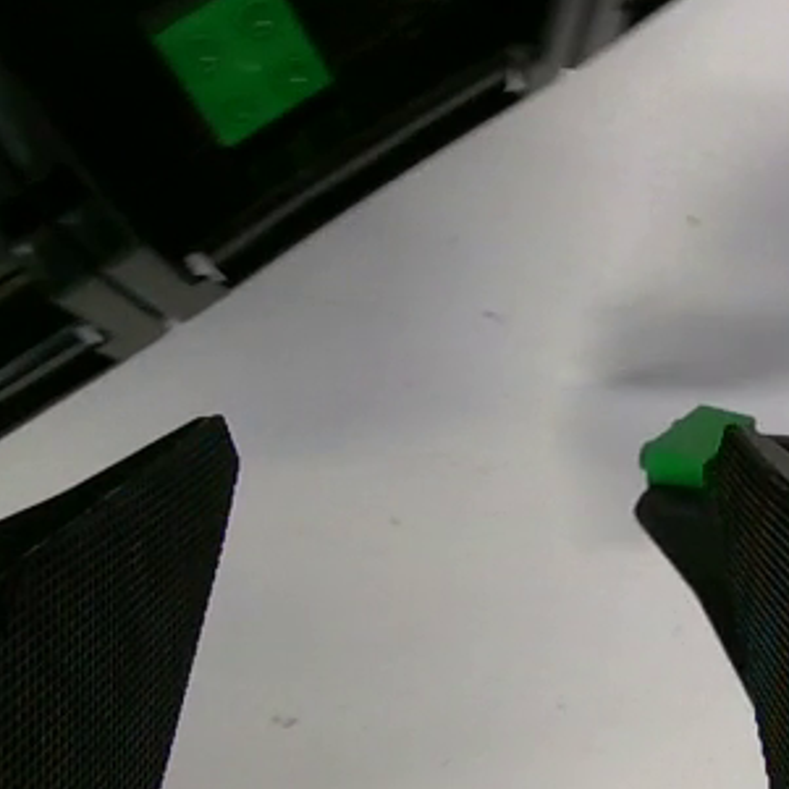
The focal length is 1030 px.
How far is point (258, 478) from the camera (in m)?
0.317
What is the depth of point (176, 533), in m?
0.127
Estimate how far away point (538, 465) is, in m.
0.362
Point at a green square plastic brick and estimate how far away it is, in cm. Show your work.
Location: (242, 56)
Opposite edges: (209, 3), (279, 114)
Size in pixels = √((279 − 209)² + (114 − 3)²) = 131 px
Physical size ≈ 3.0 cm
Distance from the camera = focal length × physical size ÷ size in pixels = 1030 × 3.0 ÷ 131 = 23.6 cm
